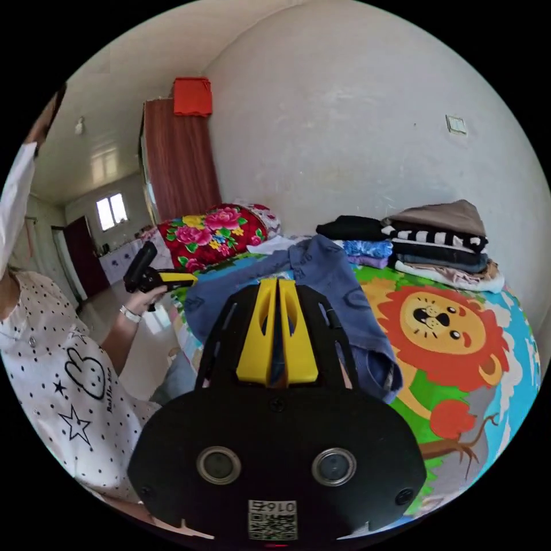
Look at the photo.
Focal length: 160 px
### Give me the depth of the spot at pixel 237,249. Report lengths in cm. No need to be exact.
94 centimetres

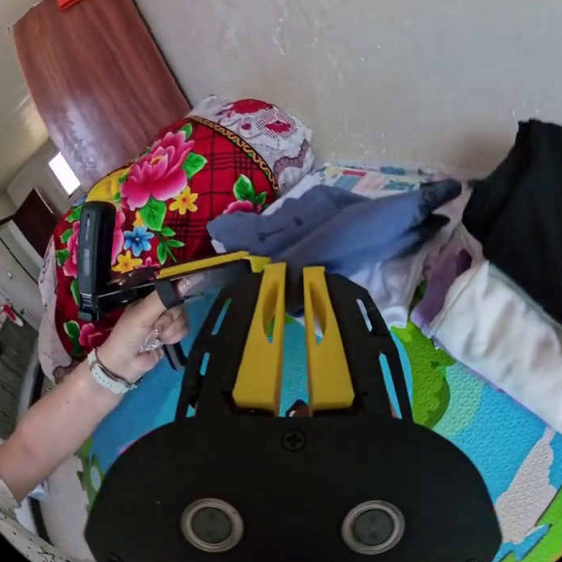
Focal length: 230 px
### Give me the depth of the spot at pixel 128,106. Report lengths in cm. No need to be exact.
72 centimetres

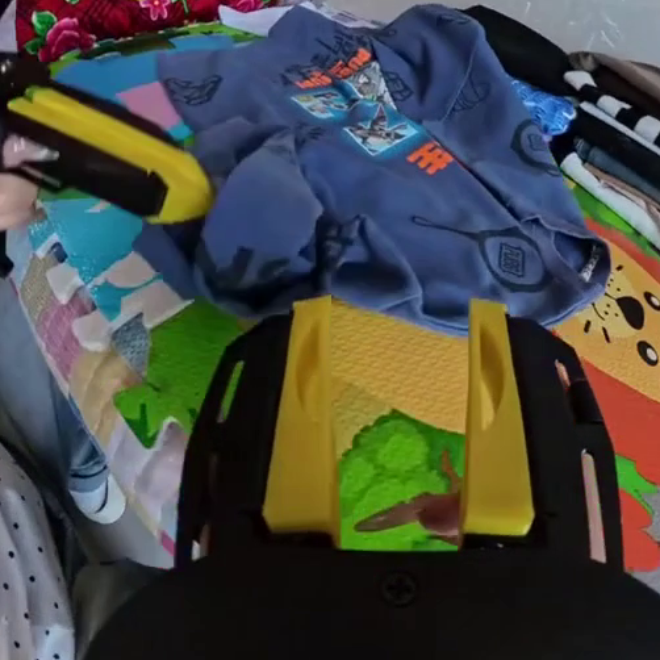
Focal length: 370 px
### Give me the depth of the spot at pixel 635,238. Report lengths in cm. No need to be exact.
41 centimetres

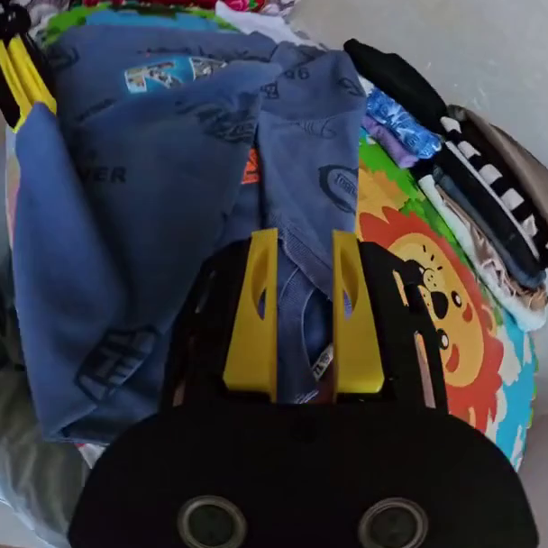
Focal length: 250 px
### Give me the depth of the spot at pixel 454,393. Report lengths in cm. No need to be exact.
26 centimetres

